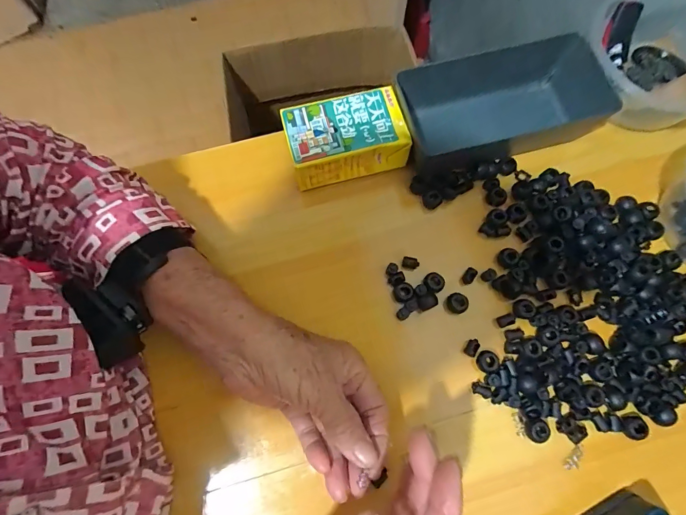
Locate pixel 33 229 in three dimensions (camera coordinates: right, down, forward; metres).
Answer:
(-0.212, -0.020, 0.248)

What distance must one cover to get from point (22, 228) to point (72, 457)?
5.97 inches

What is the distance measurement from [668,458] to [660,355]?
3.07 inches

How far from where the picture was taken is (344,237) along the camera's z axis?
0.33 metres

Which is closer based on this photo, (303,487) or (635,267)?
(303,487)

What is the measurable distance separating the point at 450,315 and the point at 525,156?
6.80 inches

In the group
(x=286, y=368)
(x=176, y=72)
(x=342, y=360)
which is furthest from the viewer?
(x=176, y=72)

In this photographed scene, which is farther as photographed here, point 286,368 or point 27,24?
point 27,24

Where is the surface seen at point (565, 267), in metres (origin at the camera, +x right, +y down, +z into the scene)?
(0.194, 0.009, 0.314)

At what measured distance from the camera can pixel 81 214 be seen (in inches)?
9.69

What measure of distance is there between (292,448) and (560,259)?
0.28 m

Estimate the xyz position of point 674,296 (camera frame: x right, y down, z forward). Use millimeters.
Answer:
(274, 32, 299)

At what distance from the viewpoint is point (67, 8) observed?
3.376 feet

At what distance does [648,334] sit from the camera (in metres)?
0.29

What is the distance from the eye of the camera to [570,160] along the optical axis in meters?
0.36

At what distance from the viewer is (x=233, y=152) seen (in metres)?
0.35

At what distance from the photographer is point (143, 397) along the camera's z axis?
28.2cm

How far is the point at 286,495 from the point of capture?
27.5cm

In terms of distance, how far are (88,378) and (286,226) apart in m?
0.18

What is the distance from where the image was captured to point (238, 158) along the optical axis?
352 mm

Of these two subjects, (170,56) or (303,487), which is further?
(170,56)

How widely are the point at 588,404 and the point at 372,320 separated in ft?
0.59

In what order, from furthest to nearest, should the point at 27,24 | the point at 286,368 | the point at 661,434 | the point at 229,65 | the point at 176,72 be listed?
the point at 176,72, the point at 27,24, the point at 229,65, the point at 661,434, the point at 286,368
